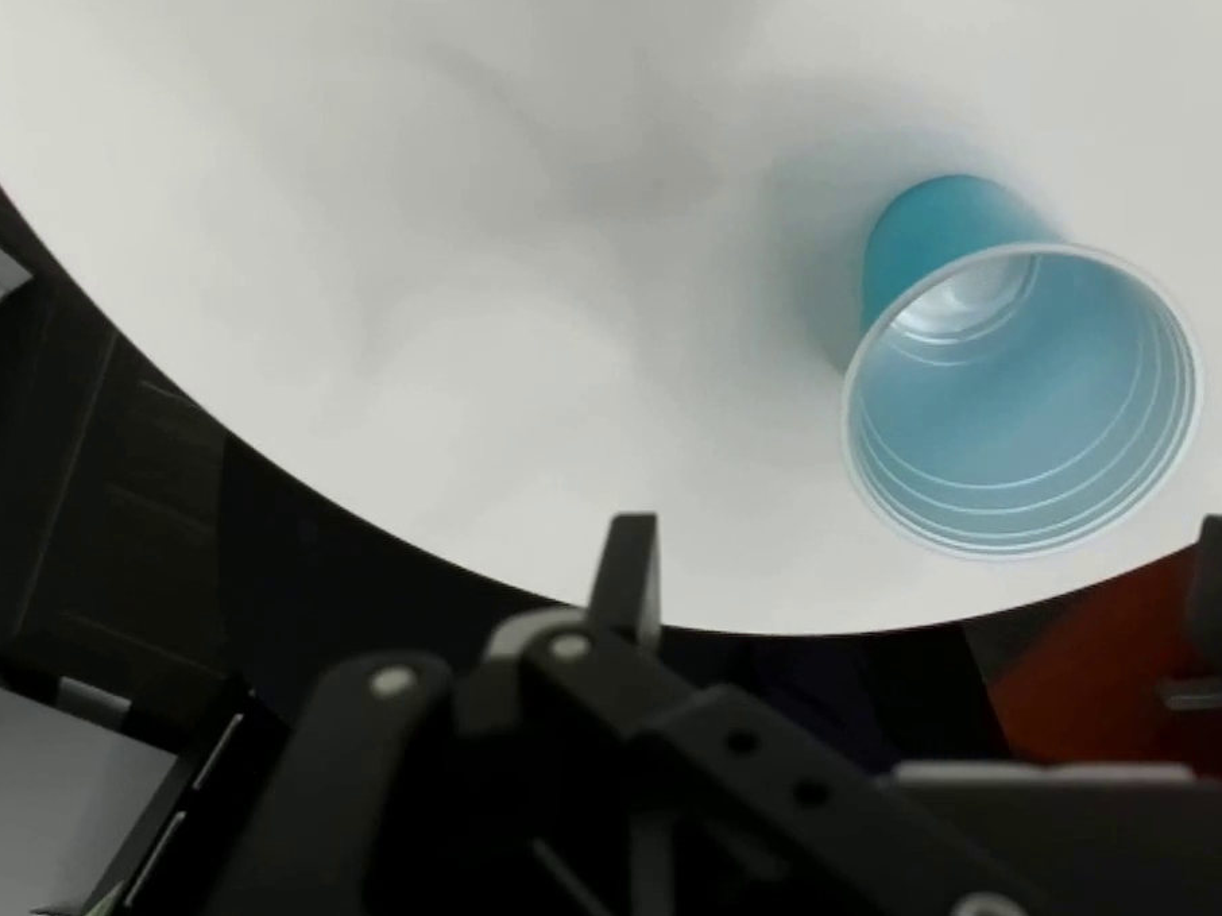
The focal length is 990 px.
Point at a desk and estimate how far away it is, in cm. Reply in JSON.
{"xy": [472, 220], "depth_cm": 36.0}
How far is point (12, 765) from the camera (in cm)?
134.4
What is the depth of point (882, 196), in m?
0.354
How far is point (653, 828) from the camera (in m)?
0.095
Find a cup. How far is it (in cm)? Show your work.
Location: (1024, 409)
Edges: (902, 525), (1085, 251)
Apparent span = √((1085 - 902)² + (525 - 251)²) = 329 px
Physical span ≈ 10.3 cm
Distance = focal length × physical span / apparent span = 990 × 10.3 / 329 = 31.0 cm
